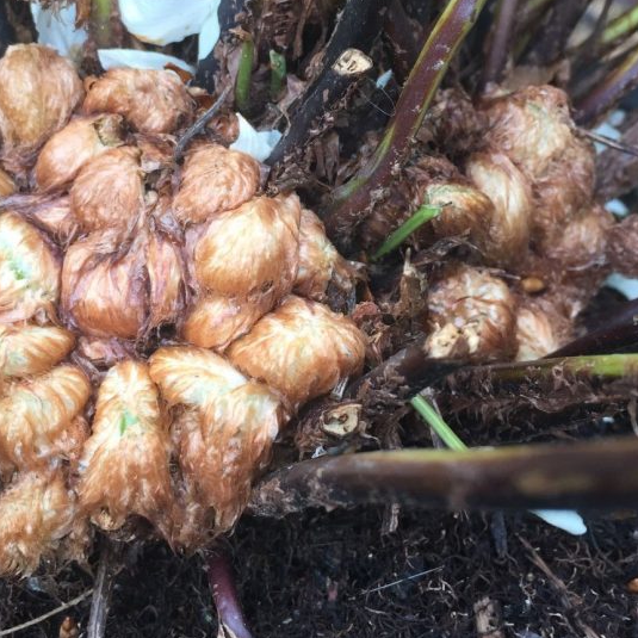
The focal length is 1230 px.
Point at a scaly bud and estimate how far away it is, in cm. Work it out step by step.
Position in the image: (216, 426)
Edges: (194, 347), (237, 516)
Size in pixels = sqrt((237 - 194)**2 + (516 - 347)**2) = 174 px
Actual size ~ 4.5 cm
Distance = focal length * actual size / size in pixels = 1230 * 4.5 / 174 = 31.8 cm
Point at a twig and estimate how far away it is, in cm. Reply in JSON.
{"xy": [11, 629], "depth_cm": 34.8}
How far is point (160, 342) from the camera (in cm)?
33.5
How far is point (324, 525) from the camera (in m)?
0.372
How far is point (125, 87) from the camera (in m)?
0.363
